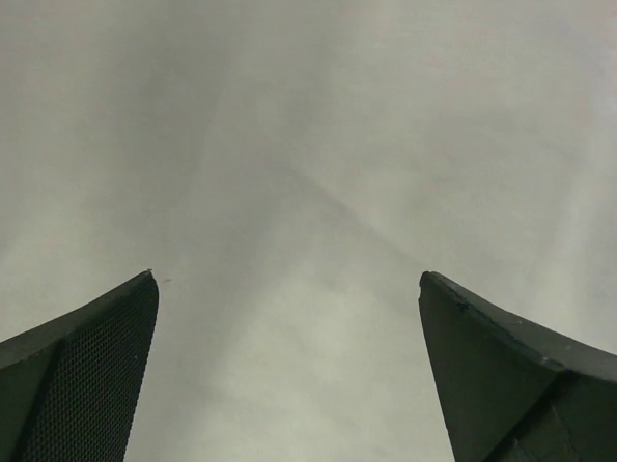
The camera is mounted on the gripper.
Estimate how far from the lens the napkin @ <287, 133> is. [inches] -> 12.0in
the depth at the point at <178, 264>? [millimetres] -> 299mm
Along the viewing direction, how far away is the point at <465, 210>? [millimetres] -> 347mm
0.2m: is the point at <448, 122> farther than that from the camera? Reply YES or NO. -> YES
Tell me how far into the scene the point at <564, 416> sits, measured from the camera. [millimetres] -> 73mm
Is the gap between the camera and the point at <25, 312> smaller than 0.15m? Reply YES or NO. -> NO
